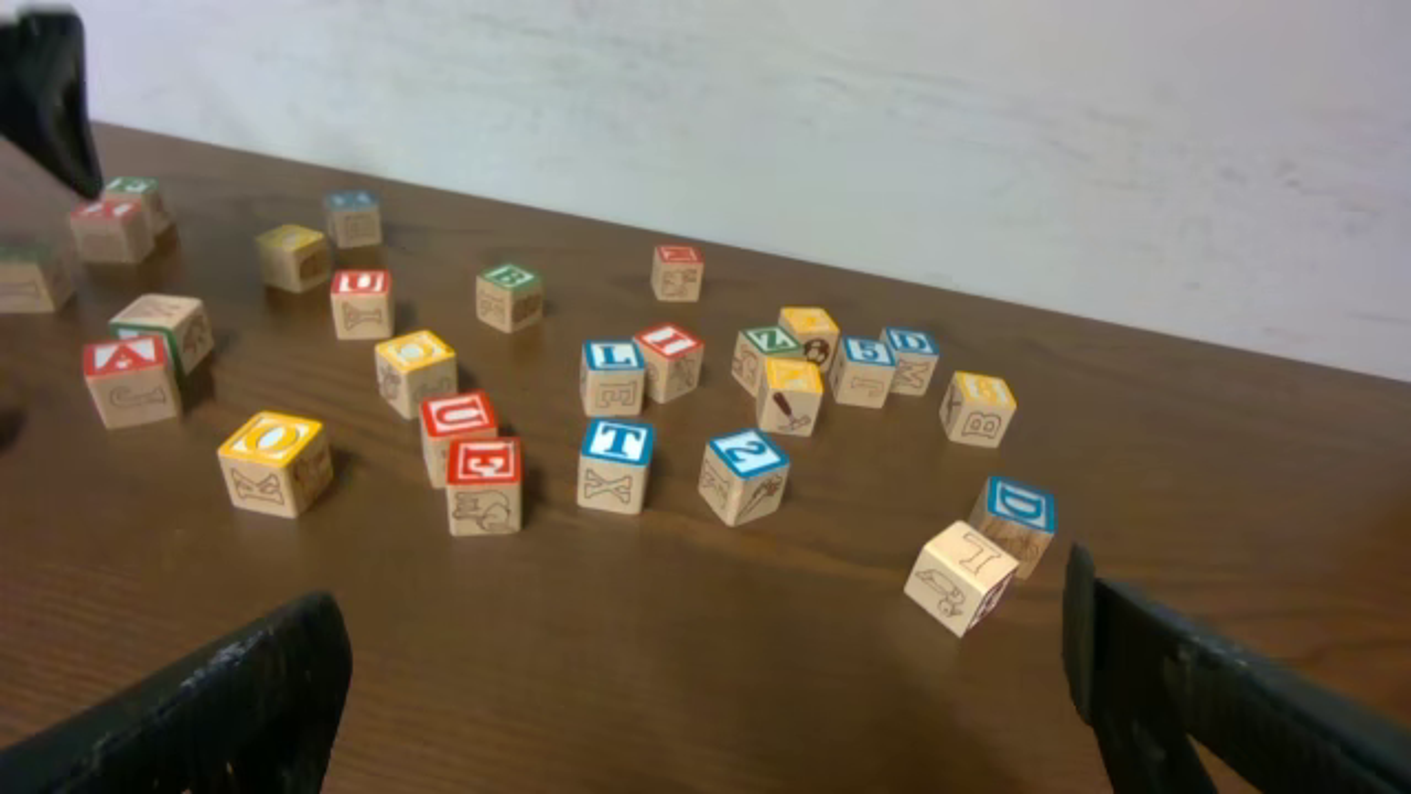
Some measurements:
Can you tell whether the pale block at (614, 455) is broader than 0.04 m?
no
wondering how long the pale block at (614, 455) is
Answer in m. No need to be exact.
0.04 m
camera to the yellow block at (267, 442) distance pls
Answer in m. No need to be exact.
0.29 m
